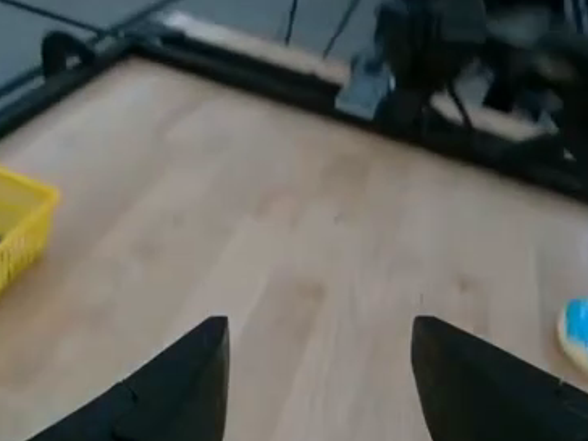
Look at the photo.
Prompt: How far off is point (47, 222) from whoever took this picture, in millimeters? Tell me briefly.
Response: From the viewpoint of this photo, point (47, 222) is 383mm away.

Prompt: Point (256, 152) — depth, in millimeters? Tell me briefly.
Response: The z-distance from the camera to point (256, 152) is 577mm.

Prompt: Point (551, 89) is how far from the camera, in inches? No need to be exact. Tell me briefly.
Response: The camera is separated from point (551, 89) by 14in.

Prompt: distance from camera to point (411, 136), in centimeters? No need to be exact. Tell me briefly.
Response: The range from the camera to point (411, 136) is 65cm.

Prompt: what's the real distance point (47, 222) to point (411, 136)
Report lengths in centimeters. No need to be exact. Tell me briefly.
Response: A straight line from point (47, 222) to point (411, 136) would be 44cm long.

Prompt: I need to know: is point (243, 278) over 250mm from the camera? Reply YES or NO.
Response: YES

